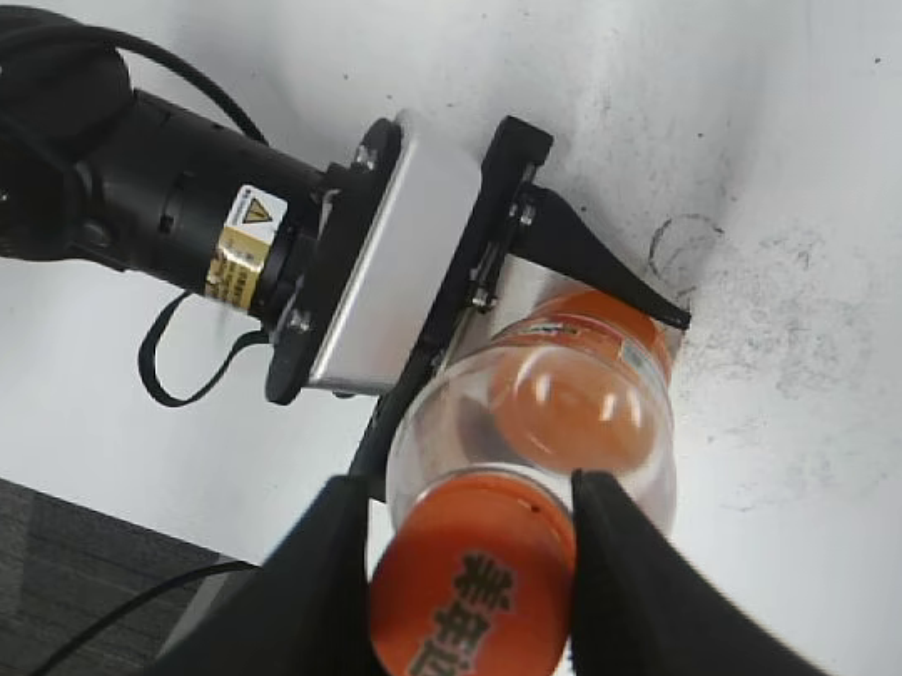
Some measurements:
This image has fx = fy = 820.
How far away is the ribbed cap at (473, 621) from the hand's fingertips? 1.7 centimeters
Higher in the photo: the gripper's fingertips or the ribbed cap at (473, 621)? the gripper's fingertips
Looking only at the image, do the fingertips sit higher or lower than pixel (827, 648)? higher
